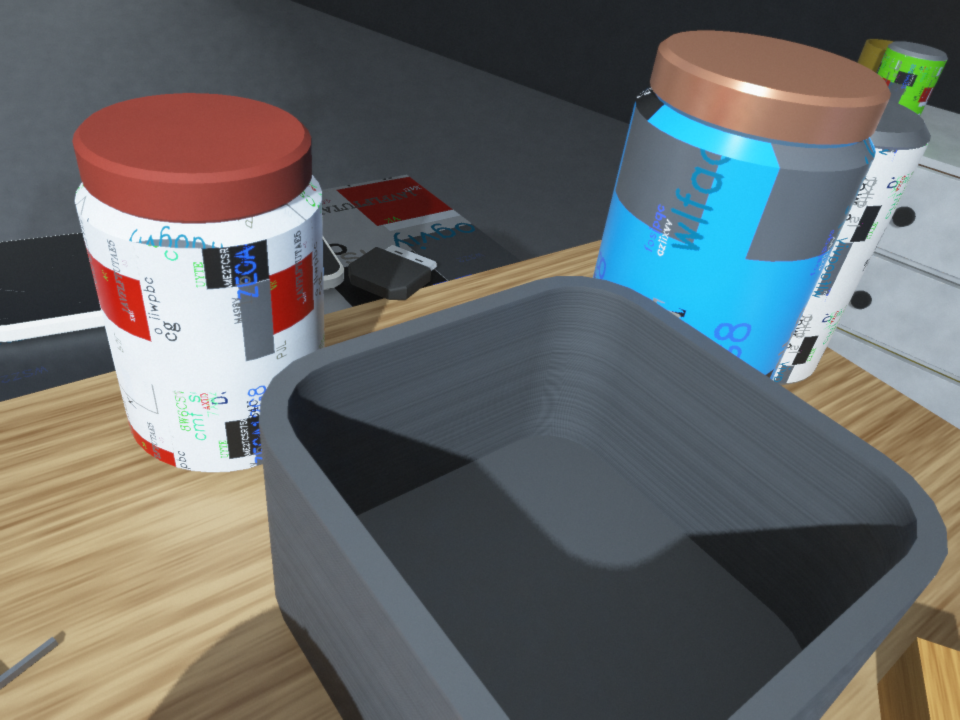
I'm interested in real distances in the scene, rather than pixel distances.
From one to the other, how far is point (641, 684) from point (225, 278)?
169 mm

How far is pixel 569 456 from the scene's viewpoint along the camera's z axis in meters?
0.29

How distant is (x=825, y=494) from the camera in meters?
0.21

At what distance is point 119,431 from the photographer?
0.27 metres

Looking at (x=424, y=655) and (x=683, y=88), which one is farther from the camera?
(x=683, y=88)

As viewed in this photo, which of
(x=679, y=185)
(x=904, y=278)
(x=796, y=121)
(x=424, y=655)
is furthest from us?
(x=904, y=278)

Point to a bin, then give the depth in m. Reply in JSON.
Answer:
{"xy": [578, 520], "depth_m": 0.261}

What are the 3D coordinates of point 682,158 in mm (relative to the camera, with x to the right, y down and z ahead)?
(63, -62, 226)

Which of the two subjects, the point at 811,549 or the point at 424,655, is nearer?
the point at 424,655

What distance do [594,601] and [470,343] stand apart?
9.2 centimetres

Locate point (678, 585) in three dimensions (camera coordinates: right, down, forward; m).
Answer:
(0.066, 0.075, 0.244)

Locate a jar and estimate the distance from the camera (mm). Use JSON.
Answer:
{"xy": [201, 264], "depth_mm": 206}

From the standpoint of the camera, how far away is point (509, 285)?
0.39 meters

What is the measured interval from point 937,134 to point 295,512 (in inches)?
46.08

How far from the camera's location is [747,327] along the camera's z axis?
250mm

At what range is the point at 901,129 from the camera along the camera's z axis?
275 mm

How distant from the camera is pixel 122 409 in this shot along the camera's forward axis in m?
0.28

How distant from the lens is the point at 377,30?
3620 millimetres

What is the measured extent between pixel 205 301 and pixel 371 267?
0.16 metres
